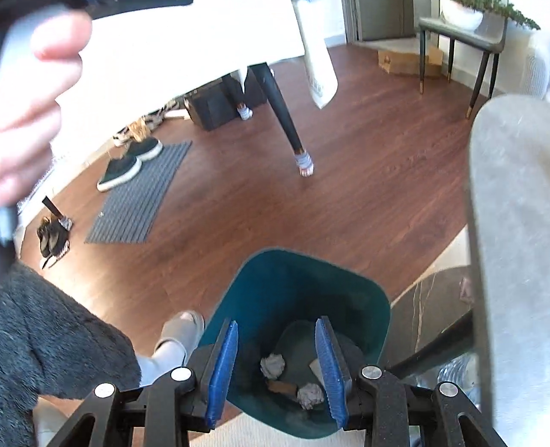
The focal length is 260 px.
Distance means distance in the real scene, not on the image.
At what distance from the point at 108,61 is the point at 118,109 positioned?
0.10 m

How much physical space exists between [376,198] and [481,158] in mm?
676

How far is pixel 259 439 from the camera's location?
0.42 meters

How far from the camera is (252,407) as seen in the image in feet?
0.93

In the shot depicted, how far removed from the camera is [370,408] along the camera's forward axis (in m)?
0.06

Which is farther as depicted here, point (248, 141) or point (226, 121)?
point (226, 121)

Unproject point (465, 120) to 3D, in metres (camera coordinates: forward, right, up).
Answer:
(0.946, 0.903, 0.528)

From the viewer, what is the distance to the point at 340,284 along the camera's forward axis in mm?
373

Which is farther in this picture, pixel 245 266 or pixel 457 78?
pixel 457 78

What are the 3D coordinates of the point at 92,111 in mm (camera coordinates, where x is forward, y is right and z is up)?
(379, -343, 225)

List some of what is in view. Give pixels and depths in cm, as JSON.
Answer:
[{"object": "bin", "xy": [277, 284], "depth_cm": 45.0}]

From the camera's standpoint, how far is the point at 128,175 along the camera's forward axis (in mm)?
1092

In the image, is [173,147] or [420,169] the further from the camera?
[173,147]

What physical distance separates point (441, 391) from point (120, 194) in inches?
50.43

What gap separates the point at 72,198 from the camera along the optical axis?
1.21m

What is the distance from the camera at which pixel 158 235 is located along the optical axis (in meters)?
0.85

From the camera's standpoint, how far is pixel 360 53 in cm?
160.3

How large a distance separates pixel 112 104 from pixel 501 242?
563 millimetres
